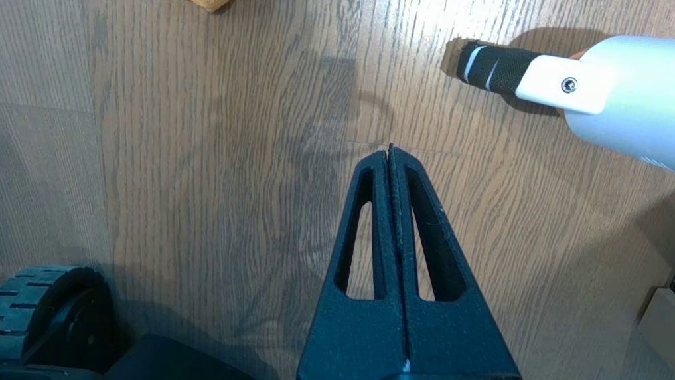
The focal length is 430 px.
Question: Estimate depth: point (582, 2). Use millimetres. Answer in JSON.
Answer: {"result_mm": 361}

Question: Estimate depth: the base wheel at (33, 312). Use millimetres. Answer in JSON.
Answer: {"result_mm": 393}

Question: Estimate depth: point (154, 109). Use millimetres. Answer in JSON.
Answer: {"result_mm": 420}

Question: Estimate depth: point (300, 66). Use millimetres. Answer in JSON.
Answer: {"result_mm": 394}

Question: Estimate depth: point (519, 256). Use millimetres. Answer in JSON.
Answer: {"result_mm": 460}

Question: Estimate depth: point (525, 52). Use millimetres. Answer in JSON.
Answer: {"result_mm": 293}

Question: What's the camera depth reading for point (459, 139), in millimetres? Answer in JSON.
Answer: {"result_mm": 411}

